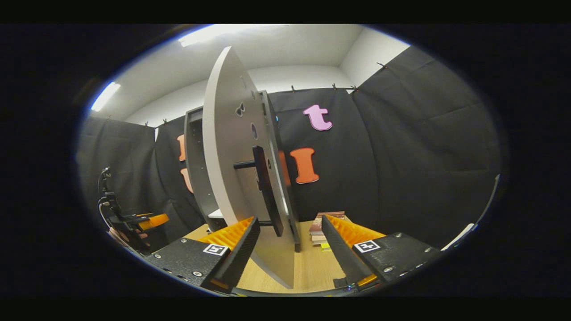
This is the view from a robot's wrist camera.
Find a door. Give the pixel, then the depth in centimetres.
(227, 147), 18 centimeters
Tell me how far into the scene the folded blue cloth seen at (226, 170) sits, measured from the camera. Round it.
Can't see any folded blue cloth
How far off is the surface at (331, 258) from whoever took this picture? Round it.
59 centimeters
